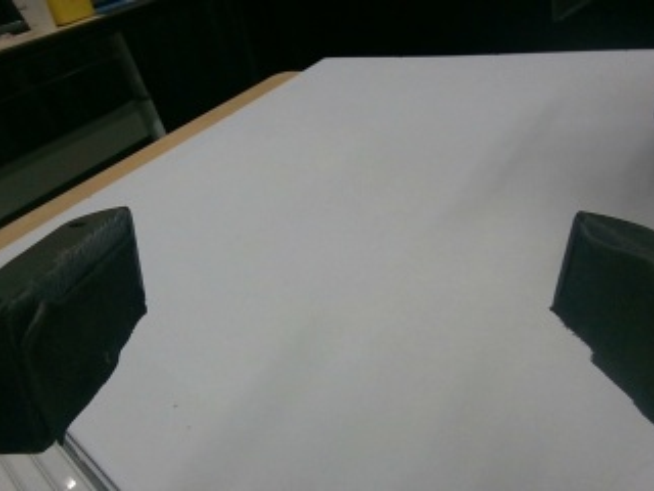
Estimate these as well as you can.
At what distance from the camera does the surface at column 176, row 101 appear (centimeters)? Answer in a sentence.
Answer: The surface at column 176, row 101 sits 227.0 cm from the camera.
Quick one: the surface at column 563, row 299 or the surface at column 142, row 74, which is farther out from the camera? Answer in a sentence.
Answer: Between the surface at column 142, row 74 and the surface at column 563, row 299, the more distant from the lens is the surface at column 142, row 74.
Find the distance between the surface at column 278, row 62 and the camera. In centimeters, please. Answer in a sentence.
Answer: From the viewpoint of this photo, the surface at column 278, row 62 is 145.0 cm away.
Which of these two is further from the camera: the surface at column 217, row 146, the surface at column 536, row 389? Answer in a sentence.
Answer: When the surface at column 217, row 146 and the surface at column 536, row 389 are compared by camera distance, the farther is the surface at column 217, row 146.
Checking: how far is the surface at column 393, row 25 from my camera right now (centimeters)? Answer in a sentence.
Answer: The distance between the lens and the surface at column 393, row 25 is 111.1 cm.
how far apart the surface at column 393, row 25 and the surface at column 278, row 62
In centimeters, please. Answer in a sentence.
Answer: The surface at column 393, row 25 and the surface at column 278, row 62 are 47.2 cm apart.
